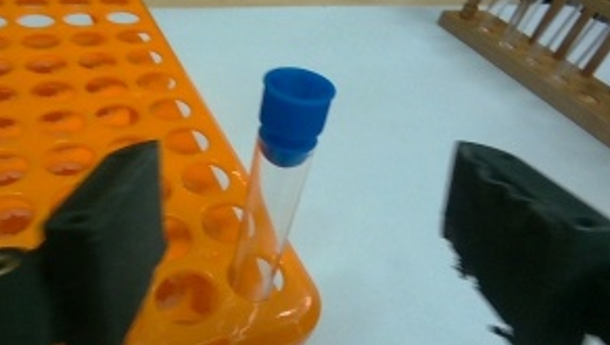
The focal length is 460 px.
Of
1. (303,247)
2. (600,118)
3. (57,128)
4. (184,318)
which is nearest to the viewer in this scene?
(184,318)

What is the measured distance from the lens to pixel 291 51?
0.366 meters

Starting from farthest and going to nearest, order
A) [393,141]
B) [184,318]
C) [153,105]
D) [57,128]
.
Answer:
1. [393,141]
2. [153,105]
3. [57,128]
4. [184,318]

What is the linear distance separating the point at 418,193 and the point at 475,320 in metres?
0.080

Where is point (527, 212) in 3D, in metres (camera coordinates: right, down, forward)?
(0.035, 0.006, 0.076)

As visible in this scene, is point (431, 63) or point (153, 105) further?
point (431, 63)

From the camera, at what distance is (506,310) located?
0.082 meters

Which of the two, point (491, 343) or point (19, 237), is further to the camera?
point (491, 343)

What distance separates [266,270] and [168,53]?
0.142 metres

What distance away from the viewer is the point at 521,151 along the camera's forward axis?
334 mm

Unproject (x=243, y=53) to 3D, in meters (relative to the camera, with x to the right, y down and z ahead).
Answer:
(-0.048, -0.092, 0.344)

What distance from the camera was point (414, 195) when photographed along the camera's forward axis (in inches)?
10.58

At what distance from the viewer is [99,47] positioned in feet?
0.712

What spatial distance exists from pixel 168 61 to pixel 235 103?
7.7cm

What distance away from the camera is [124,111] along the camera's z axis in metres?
0.188

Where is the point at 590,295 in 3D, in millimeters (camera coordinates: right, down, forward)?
(42, 18, 72)

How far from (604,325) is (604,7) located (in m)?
0.373

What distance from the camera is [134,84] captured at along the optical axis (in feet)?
0.658

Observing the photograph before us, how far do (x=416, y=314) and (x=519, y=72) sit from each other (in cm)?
29.8

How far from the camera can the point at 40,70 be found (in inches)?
7.82

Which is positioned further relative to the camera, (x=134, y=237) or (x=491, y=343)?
(x=491, y=343)

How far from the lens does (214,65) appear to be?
321 millimetres

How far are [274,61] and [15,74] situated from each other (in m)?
0.195
